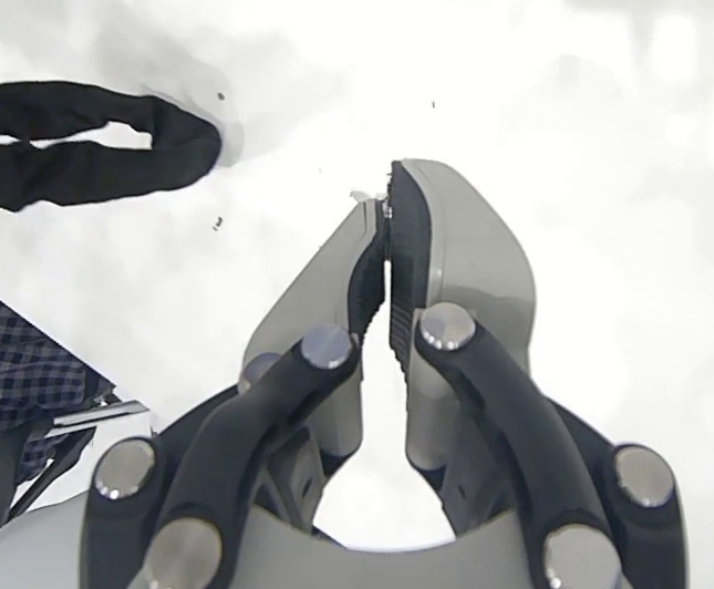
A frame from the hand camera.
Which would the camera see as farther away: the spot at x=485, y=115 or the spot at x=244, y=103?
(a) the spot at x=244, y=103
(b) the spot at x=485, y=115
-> a
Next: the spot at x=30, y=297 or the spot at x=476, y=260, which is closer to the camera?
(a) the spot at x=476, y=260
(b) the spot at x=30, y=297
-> a
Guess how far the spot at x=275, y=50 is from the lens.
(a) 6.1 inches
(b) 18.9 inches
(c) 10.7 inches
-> c
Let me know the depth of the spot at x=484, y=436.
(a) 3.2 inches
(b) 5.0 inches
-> a
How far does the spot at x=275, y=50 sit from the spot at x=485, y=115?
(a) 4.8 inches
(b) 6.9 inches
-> a
